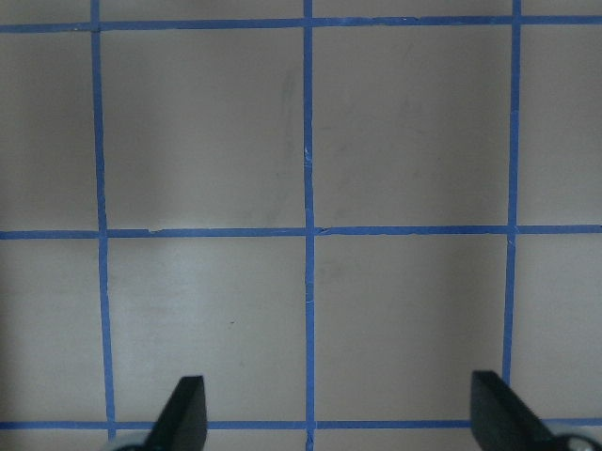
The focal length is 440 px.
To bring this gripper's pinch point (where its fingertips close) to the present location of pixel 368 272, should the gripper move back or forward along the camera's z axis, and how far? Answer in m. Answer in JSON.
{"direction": "forward", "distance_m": 0.362}

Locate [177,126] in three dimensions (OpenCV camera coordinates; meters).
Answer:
(-0.147, -0.116, 0.511)

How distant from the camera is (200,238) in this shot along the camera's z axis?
1.708 ft

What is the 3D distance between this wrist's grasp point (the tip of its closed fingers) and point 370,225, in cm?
36.9

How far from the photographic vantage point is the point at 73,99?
1.668ft

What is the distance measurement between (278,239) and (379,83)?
0.22 m

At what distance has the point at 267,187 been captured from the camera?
51.6cm

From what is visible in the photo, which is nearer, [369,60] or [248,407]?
[369,60]

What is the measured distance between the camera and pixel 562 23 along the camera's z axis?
498 mm

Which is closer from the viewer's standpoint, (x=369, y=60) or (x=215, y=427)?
(x=369, y=60)

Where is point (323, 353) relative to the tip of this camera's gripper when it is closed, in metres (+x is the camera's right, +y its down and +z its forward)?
(0.013, 0.098, 0.370)

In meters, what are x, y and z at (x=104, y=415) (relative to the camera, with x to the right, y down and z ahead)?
(-0.245, 0.235, 0.538)

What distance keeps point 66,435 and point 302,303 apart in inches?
13.30

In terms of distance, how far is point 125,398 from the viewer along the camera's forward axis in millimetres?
537

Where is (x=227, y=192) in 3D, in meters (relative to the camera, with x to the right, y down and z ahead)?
(-0.089, -0.039, 0.516)

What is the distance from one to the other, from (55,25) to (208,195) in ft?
0.86

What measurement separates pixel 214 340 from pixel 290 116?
0.929 feet

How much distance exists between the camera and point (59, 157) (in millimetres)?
514

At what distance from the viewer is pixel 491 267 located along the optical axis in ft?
1.71

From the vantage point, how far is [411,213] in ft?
1.70

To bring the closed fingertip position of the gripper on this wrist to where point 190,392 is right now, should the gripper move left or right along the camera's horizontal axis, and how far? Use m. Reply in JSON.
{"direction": "left", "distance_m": 0.046}

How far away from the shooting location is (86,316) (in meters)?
0.53

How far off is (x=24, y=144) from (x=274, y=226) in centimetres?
30.9

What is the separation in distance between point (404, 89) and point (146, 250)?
0.36 m
